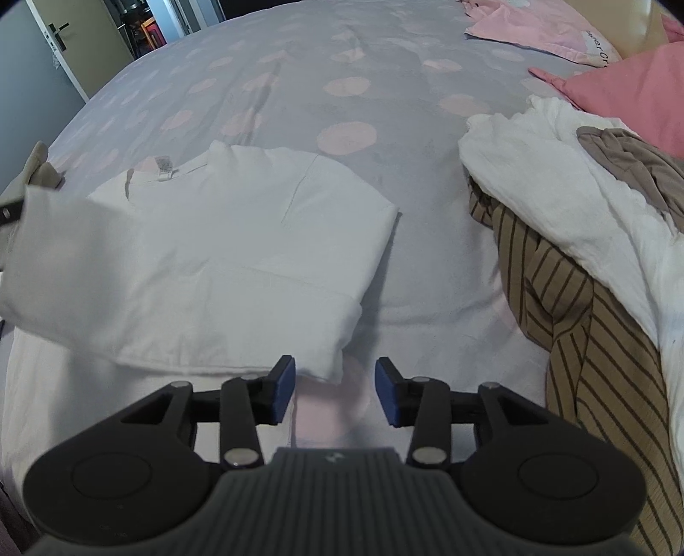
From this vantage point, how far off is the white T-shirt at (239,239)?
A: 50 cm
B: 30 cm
B: 30 cm
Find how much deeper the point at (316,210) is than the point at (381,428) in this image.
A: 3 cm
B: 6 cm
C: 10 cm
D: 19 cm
C: 10 cm
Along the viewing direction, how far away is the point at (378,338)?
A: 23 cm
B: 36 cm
A: 23 cm
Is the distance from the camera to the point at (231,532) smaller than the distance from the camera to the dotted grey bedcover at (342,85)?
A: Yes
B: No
A: Yes
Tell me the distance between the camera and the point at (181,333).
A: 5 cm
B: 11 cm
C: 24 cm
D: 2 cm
C: 24 cm
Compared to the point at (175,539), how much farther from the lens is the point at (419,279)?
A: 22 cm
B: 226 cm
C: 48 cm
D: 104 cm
A: 22 cm
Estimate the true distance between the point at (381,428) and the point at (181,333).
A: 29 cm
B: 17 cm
B: 17 cm
